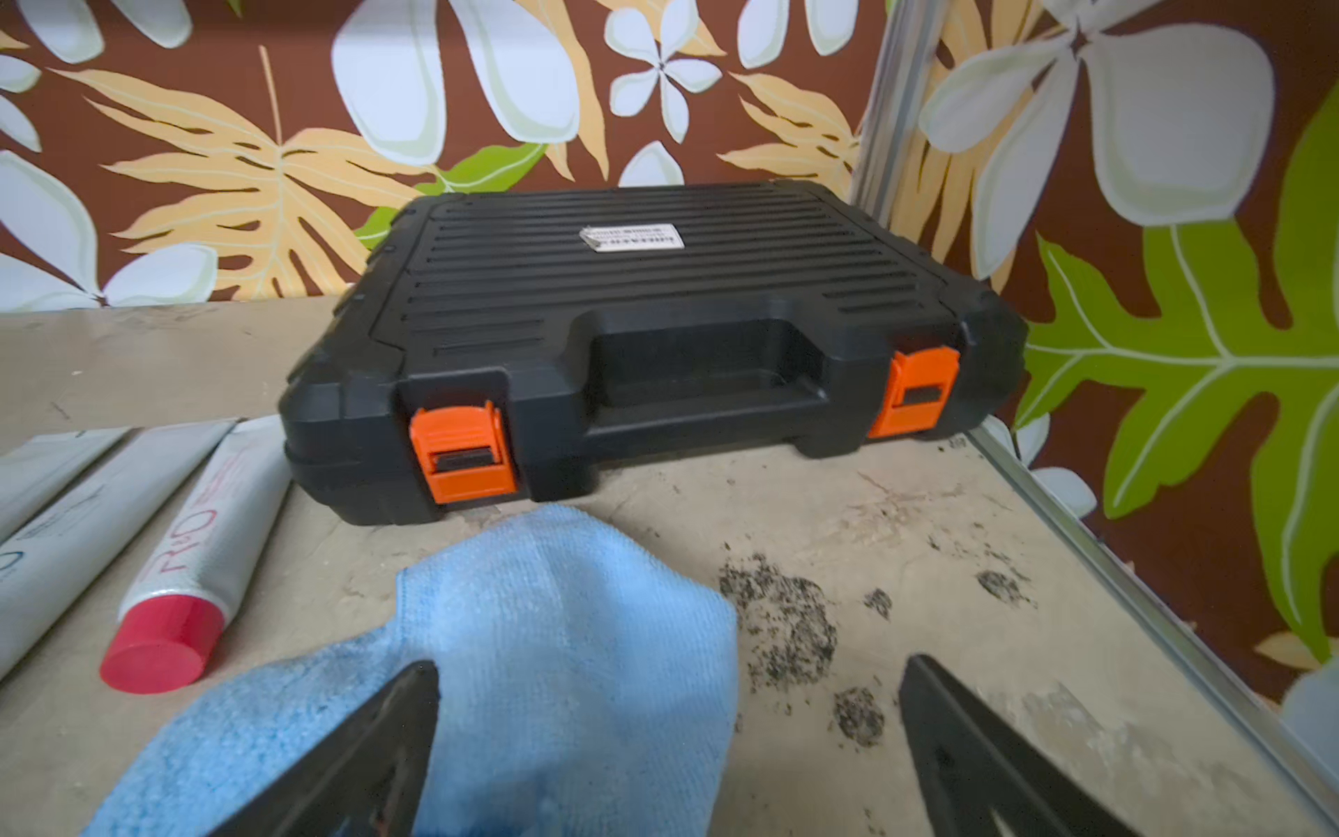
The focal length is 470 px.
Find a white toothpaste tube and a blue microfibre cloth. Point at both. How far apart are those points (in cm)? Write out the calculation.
White toothpaste tube: pixel (183, 597), depth ~ 17.4 cm
Blue microfibre cloth: pixel (579, 646), depth ~ 14.7 cm
Gap across the image ~ 15.3 cm
Depth gap = 17.4 - 14.7 = 2.7 cm
Total distance = sqrt(gap across the image**2 + depth gap**2) = sqrt(15.3**2 + 2.7**2) = 15.5 cm
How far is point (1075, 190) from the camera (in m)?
0.291
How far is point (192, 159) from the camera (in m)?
0.382
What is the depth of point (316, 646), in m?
0.189
